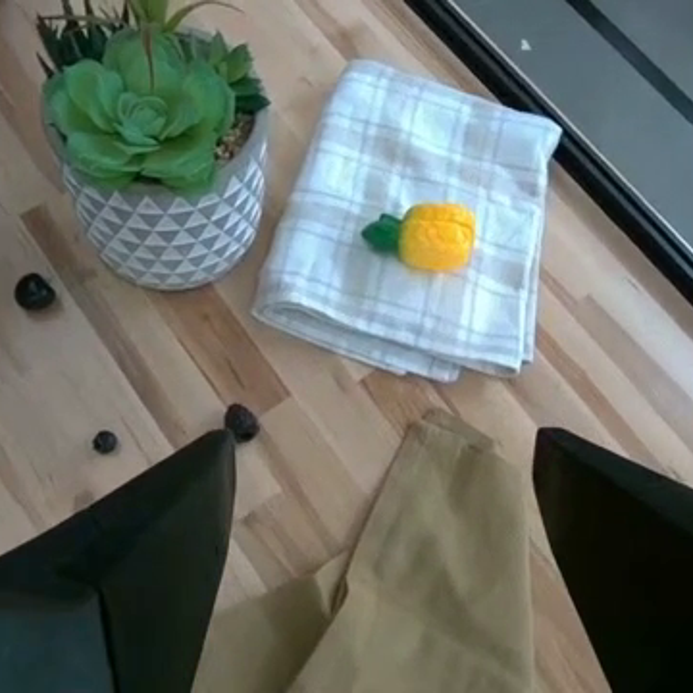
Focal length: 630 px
Question: Do you know how far the fingertips are from the cloth at (418, 143)?
Answer: approx. 17.6 inches

